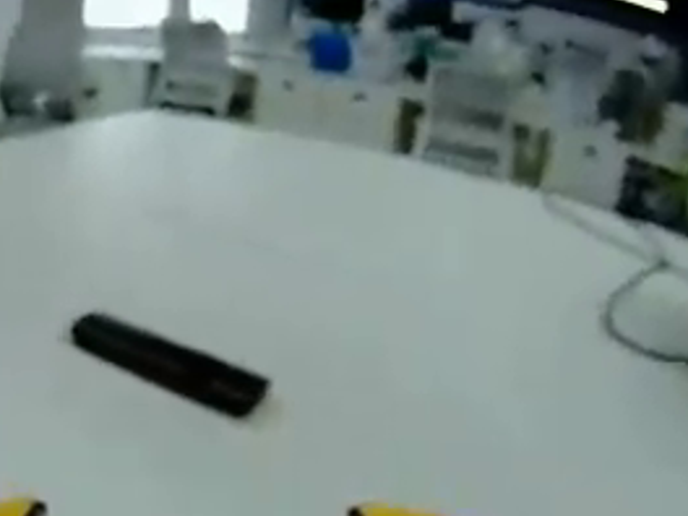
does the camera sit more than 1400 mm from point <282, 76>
Yes
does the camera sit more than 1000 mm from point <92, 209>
No
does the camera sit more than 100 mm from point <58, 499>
Yes
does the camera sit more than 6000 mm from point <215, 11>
No
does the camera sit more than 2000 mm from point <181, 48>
Yes
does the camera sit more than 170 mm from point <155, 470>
Yes
